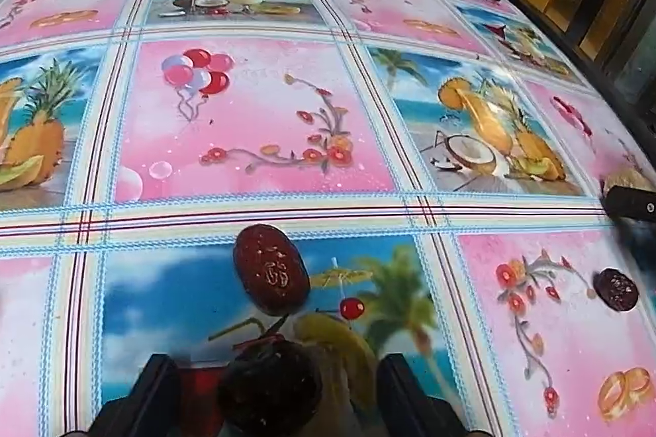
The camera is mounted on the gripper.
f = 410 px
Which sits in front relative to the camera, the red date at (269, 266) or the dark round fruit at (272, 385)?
dark round fruit
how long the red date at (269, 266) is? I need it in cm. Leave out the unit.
3.3
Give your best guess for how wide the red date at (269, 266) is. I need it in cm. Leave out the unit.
2.1
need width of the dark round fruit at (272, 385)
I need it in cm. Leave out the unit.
2.9
